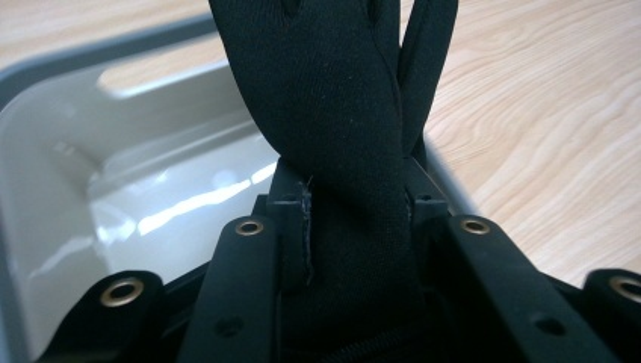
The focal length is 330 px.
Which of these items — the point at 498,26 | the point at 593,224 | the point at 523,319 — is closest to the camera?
the point at 523,319

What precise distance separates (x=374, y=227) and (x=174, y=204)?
0.565ft

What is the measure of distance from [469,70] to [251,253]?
315 mm

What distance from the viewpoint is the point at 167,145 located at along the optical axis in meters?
0.23

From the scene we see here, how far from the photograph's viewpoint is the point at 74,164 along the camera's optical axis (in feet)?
0.67

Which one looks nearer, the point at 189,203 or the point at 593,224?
the point at 189,203

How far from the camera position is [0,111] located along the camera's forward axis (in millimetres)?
160

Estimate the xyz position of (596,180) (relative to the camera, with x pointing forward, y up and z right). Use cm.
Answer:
(28.4, 0.1, 24.0)

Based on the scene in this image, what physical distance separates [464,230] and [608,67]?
400mm

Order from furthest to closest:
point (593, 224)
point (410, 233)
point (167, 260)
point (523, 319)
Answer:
point (593, 224) → point (167, 260) → point (410, 233) → point (523, 319)

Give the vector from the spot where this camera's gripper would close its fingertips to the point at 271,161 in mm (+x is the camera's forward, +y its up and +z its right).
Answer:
(130, 17, -46)

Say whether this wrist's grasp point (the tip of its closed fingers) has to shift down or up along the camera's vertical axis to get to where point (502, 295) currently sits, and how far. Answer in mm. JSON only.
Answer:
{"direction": "down", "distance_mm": 17}

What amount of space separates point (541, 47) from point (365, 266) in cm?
36.8

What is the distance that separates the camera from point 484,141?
284 mm

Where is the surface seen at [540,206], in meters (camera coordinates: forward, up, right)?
(0.267, -0.020, 0.180)

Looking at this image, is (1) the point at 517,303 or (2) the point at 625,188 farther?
(2) the point at 625,188

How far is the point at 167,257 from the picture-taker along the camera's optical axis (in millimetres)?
207

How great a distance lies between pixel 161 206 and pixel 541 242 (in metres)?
0.28

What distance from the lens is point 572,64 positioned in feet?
1.10

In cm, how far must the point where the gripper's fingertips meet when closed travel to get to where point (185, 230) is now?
14.6

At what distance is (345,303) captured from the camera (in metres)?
0.09

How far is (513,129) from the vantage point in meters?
0.29

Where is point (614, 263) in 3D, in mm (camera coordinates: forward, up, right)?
(256, -65, 231)

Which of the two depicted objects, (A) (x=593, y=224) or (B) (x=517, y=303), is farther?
(A) (x=593, y=224)

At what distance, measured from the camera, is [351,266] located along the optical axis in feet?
0.30

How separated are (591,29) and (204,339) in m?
0.48

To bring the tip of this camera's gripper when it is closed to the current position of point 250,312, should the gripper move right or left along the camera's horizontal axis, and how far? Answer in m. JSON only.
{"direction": "left", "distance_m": 0.021}
